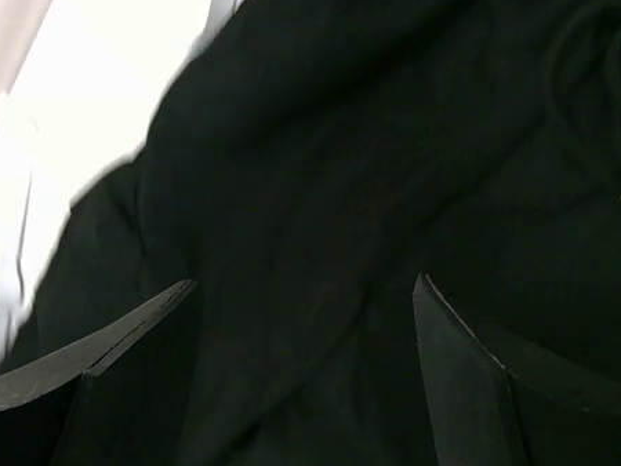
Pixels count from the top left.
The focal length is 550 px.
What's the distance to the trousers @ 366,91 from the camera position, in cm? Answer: roughly 28.5 cm
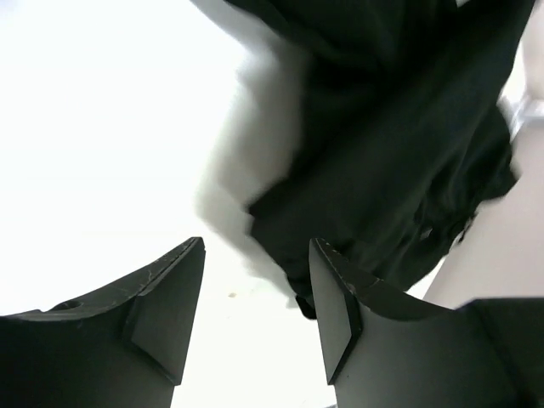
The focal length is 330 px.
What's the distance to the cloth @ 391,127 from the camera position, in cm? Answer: roughly 25.6 cm
